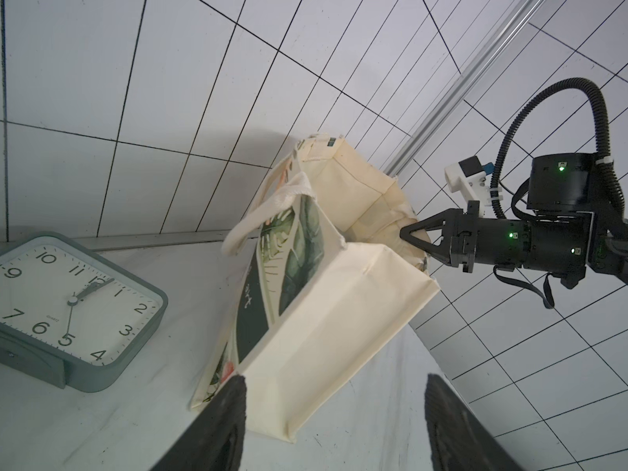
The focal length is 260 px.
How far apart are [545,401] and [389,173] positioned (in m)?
0.593

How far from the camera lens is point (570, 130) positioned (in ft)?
1.586

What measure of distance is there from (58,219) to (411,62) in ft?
1.888

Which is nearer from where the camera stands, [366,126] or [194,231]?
[194,231]

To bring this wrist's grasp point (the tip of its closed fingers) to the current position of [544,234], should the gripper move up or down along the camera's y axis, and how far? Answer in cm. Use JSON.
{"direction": "up", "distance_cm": 5.2}

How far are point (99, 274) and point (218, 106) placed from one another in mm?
227

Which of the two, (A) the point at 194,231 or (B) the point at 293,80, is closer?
(B) the point at 293,80

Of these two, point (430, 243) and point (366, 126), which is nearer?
point (430, 243)

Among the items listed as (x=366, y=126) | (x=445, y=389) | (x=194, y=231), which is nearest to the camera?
(x=445, y=389)

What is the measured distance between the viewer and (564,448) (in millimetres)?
510

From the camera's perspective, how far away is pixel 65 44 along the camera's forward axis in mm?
236

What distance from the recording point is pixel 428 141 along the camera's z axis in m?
0.662

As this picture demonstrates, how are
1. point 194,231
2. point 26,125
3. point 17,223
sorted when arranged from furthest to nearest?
1. point 194,231
2. point 17,223
3. point 26,125

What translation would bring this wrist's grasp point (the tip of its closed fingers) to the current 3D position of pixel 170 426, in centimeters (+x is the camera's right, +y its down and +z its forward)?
(-15.0, 13.1, 18.2)

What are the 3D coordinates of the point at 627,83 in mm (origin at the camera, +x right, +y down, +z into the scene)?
(555, -254, 433)

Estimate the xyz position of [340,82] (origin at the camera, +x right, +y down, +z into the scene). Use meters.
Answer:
(0.045, -0.228, 0.420)

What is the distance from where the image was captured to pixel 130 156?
1.085 ft

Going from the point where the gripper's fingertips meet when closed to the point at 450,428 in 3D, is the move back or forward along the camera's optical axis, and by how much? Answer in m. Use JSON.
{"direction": "back", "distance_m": 0.025}

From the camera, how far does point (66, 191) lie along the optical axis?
0.322 metres

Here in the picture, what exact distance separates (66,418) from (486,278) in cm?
71.0

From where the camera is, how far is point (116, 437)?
0.253 meters

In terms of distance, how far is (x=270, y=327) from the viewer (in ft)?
0.617

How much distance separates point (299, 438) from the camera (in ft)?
1.098

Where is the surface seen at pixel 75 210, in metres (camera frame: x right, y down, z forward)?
(-0.289, -0.028, 0.343)

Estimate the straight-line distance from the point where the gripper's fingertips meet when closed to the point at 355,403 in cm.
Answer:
38.2

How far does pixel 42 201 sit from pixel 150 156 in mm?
117

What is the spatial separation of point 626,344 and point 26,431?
0.833m
